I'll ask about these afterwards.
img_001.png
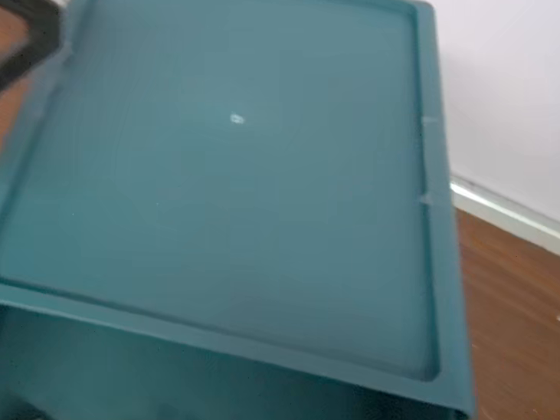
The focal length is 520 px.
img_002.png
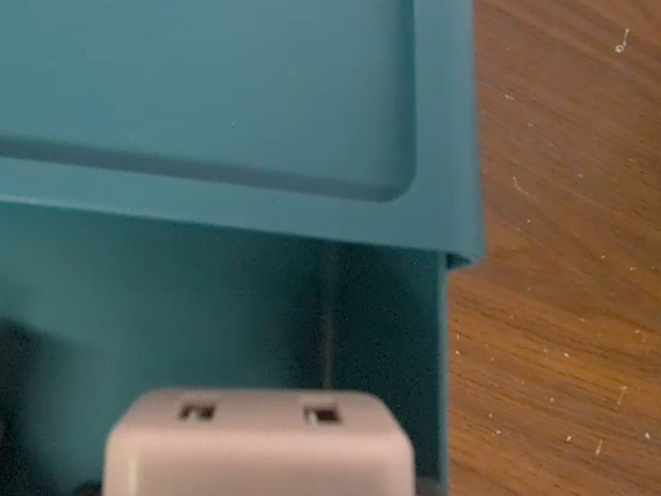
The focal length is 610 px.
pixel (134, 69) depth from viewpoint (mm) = 97
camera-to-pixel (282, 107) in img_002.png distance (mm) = 106
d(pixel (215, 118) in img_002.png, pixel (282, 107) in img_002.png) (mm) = 12
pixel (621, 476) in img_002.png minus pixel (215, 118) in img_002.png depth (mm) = 276
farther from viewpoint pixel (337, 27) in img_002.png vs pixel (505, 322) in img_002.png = pixel (505, 322) in img_002.png
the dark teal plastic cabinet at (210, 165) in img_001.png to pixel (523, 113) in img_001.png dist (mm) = 339
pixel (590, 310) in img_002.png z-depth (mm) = 392
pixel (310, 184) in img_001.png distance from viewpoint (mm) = 235
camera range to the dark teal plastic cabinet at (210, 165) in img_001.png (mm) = 225
